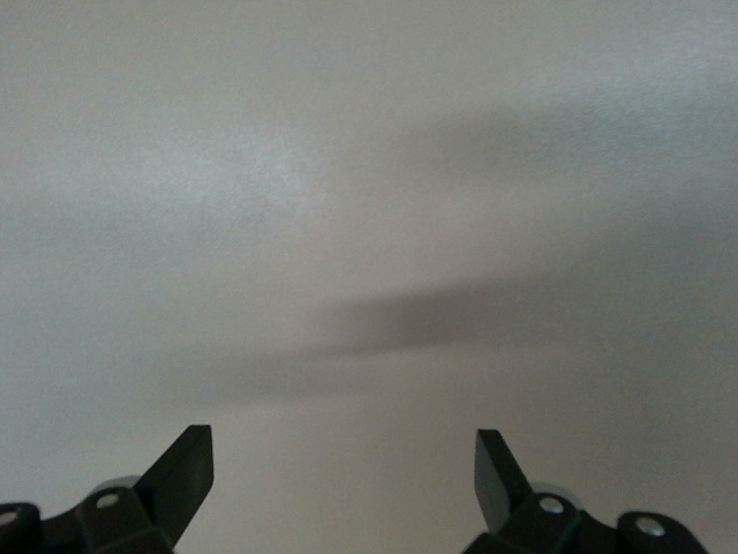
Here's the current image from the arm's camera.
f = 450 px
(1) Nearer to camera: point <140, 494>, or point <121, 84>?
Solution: Point <140, 494> is nearer the lens.
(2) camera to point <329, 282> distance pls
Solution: Its depth is about 24 cm.
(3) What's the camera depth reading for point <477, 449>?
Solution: Around 14 cm.
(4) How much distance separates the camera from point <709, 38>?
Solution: 20 cm or so.
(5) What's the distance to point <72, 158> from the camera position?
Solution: Approximately 23 cm.
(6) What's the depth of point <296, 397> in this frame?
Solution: Maybe 26 cm.
